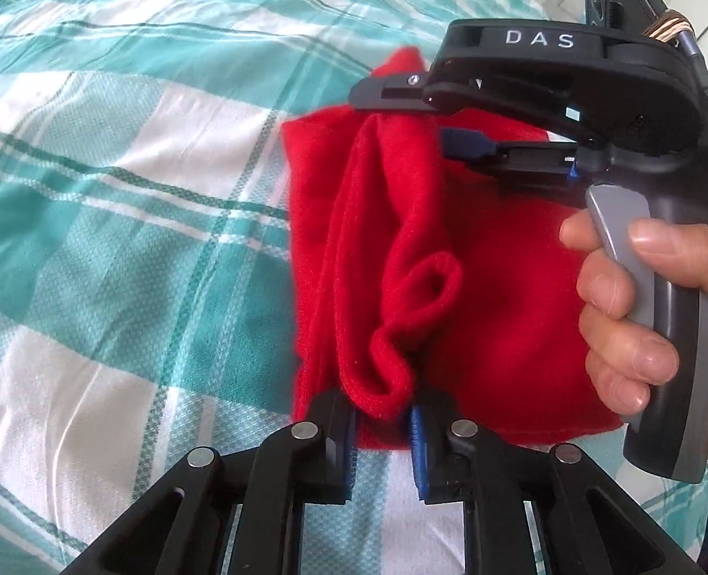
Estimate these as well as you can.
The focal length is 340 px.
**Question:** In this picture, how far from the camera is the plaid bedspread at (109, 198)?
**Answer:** approx. 13.8 centimetres

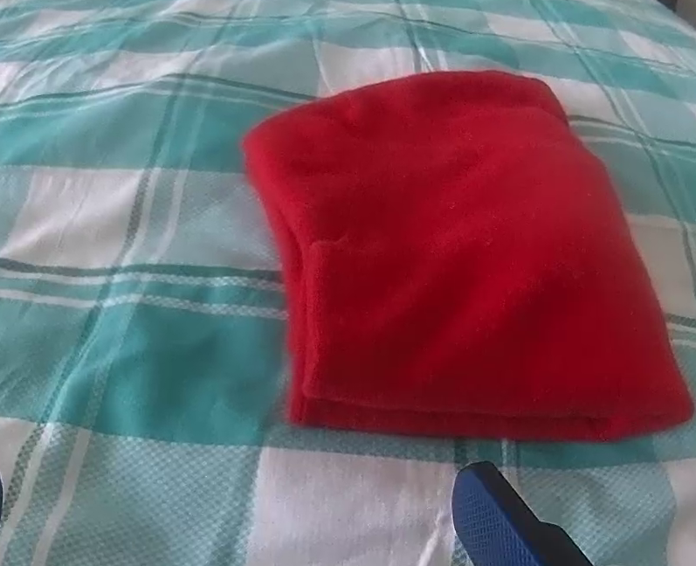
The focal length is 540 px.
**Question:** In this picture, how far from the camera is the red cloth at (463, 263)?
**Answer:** approx. 22.0 centimetres

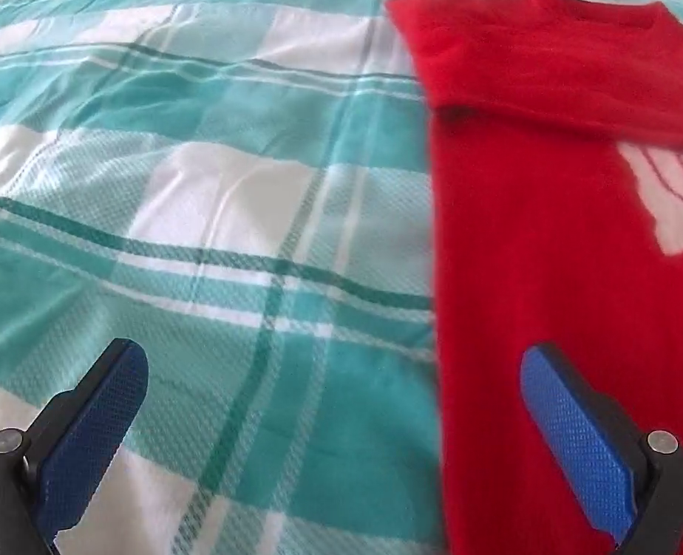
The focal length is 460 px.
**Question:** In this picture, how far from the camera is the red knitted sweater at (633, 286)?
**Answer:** approx. 17.1 centimetres

